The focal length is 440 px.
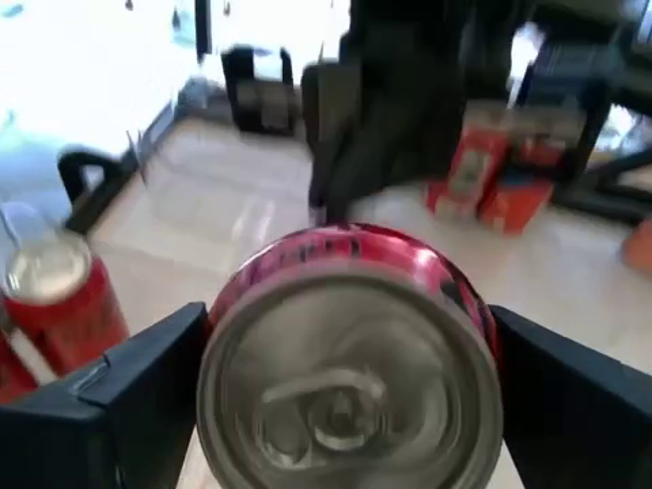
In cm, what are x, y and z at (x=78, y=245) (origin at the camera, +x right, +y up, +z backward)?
(-16.8, 0.0, -28.3)

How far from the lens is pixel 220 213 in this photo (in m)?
0.500

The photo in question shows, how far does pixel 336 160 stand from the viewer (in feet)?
0.582

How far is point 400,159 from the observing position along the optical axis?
0.195 metres

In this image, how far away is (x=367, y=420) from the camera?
2.99 inches

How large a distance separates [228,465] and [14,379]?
27.3 centimetres

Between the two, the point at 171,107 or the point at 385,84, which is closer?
the point at 385,84

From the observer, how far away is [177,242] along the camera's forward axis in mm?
462

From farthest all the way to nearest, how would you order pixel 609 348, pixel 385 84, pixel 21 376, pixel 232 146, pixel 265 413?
1. pixel 232 146
2. pixel 609 348
3. pixel 21 376
4. pixel 385 84
5. pixel 265 413

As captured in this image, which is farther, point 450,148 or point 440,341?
point 450,148

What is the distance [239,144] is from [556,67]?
1.489 feet

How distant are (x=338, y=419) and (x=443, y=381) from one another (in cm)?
1.9

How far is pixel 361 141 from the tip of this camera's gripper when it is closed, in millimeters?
95

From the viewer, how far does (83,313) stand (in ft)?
0.882

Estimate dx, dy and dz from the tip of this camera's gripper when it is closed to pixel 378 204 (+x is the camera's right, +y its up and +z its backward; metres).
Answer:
(0.063, 0.070, -0.445)

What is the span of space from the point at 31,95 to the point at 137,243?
2.114 meters

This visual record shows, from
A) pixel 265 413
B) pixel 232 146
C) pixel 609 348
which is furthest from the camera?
pixel 232 146

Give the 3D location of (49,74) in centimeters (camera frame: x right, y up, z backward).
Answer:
(-143.6, 88.8, -215.6)

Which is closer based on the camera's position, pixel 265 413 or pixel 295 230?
pixel 265 413

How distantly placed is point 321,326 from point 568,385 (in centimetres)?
4.1

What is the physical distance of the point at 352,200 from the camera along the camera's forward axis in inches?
6.94

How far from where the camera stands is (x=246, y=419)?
7.6 centimetres

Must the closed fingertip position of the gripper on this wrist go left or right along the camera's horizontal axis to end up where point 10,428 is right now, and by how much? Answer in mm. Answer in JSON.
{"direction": "left", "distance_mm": 31}

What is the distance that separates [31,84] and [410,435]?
2624 millimetres

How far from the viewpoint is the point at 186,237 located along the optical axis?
46.8cm

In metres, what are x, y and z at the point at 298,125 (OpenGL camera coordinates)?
(-0.017, 0.069, -0.255)

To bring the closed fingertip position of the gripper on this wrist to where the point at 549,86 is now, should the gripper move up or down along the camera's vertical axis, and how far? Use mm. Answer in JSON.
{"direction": "up", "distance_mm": 89}
